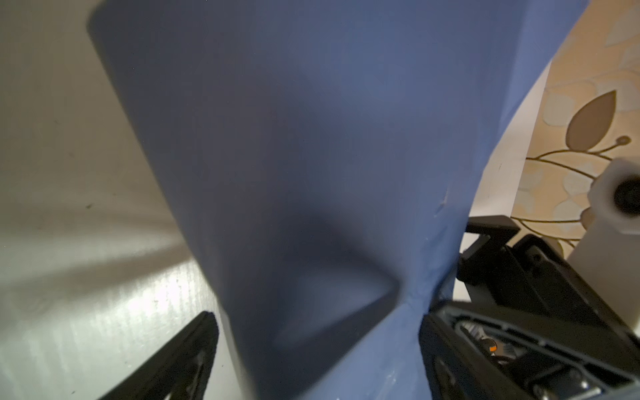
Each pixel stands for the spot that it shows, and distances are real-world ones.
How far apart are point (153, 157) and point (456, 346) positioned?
13.6 cm

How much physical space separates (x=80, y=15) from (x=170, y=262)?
9.7cm

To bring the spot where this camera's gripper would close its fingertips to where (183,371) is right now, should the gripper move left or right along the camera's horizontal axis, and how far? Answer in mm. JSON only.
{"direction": "left", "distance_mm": 45}

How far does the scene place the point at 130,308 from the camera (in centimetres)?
10.6

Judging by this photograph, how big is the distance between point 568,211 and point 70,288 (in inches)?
30.70

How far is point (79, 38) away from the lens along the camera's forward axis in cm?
7.9

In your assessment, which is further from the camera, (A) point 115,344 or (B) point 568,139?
(B) point 568,139

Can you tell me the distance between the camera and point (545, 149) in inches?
20.28

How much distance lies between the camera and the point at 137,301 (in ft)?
0.351

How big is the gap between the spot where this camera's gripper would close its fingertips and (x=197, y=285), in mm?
72

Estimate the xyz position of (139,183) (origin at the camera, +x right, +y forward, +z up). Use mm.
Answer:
(-79, 98, 7)

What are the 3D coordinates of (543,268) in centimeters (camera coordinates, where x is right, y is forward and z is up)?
(16.0, 15.8, -4.6)

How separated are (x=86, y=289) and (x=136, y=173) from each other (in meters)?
0.050

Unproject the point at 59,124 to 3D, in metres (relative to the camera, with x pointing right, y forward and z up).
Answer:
(-0.094, 0.081, 0.026)

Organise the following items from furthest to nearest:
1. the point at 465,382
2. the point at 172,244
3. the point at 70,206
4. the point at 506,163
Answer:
the point at 506,163
the point at 172,244
the point at 70,206
the point at 465,382

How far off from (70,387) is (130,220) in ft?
0.244

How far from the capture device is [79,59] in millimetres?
80

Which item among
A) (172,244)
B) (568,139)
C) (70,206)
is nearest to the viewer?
(70,206)

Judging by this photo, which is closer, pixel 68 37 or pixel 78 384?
pixel 68 37

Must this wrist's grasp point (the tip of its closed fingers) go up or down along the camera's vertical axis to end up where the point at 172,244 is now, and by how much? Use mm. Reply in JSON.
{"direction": "up", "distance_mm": 30}

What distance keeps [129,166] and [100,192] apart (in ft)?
0.047

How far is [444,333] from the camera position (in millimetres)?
79

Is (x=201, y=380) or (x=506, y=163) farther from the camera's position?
(x=506, y=163)

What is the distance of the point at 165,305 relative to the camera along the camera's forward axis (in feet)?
0.376

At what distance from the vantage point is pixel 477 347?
142 mm

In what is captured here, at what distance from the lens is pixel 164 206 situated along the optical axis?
10.5 cm

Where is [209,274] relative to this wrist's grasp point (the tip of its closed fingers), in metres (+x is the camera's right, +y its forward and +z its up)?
(-0.061, 0.030, 0.012)
